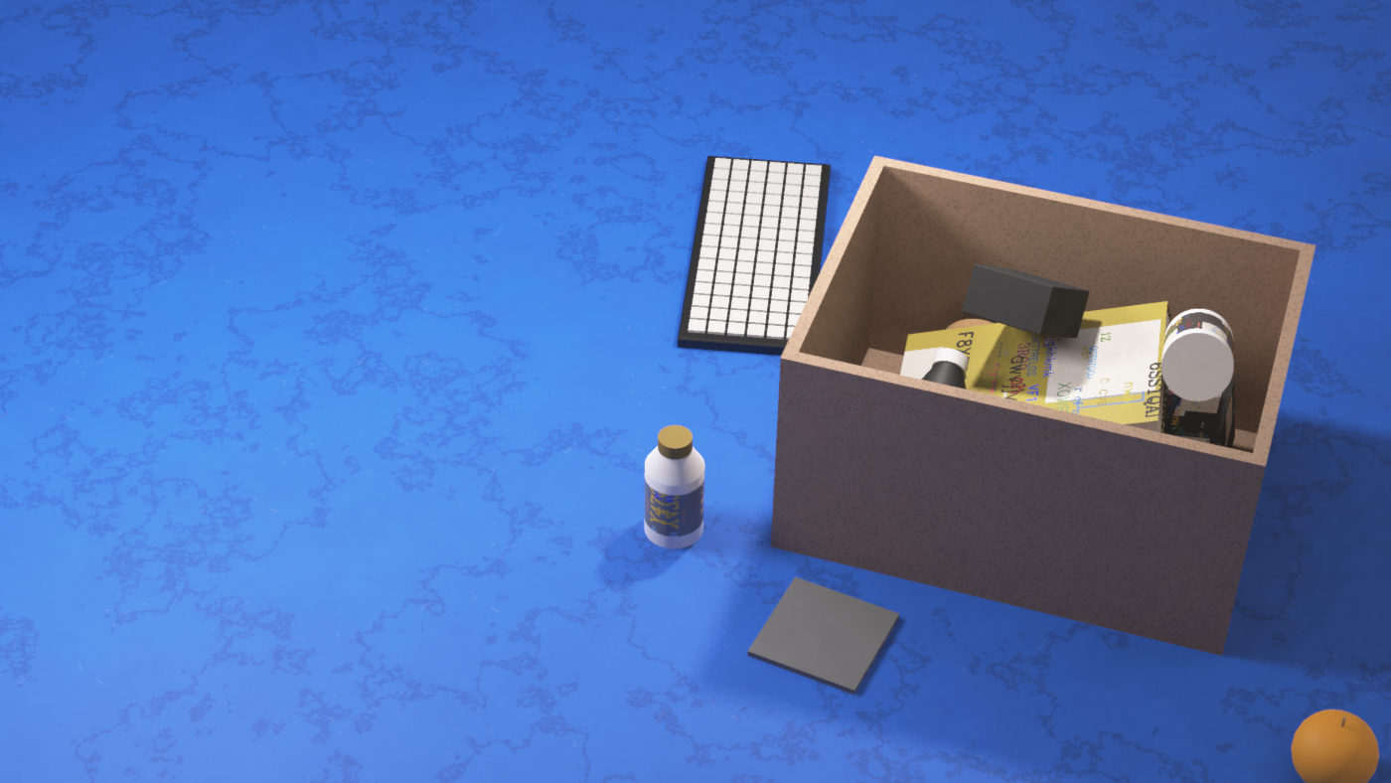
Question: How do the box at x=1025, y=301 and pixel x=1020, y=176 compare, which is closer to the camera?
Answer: the box at x=1025, y=301

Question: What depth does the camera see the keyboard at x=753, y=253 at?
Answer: 2.49 m

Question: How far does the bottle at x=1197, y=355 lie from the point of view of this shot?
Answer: 2.07 m

